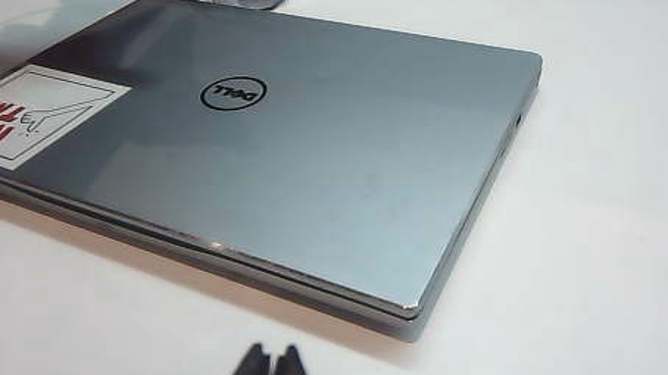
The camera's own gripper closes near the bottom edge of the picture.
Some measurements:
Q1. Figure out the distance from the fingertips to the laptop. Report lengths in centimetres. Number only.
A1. 25.2

